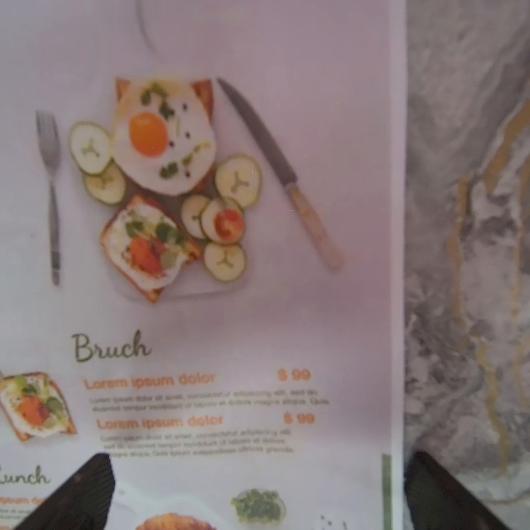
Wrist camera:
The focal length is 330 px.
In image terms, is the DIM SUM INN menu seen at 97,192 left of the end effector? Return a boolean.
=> true
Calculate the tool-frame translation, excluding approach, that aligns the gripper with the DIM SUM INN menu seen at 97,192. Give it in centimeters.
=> Go 4.0 cm to the left and 7.1 cm up.
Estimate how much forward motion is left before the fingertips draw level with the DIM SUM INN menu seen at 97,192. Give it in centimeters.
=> 1.9 cm along the approach axis.
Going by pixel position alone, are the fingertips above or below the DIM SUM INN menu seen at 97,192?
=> The fingertips appear below the DIM SUM INN menu seen at 97,192 in the photo.
